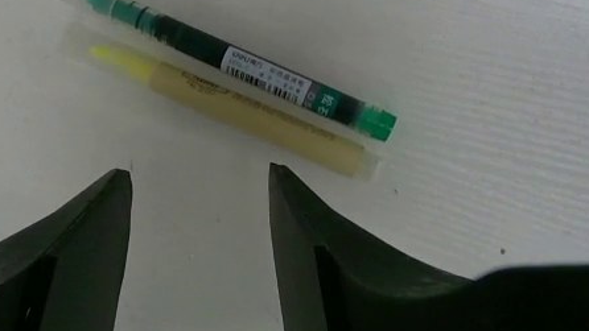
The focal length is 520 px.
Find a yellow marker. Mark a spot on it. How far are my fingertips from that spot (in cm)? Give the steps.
Where the fingertips would meet: pixel (199, 178), depth ≈ 14.9 cm
Yellow marker: pixel (342, 156), depth ≈ 17.4 cm
Forward = object depth - fingertip depth = 17.4 - 14.9 = 2.5 cm
Right of the fingertips ≈ 4.7 cm
Down from the fingertips ≈ -0.4 cm
Straight-line distance = √(forward² + right² + down²) = √(2.5² + 4.7² + (-0.4)²) = 5.3 cm
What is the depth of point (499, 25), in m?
0.155
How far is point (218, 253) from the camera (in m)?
0.198
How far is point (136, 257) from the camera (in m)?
0.210
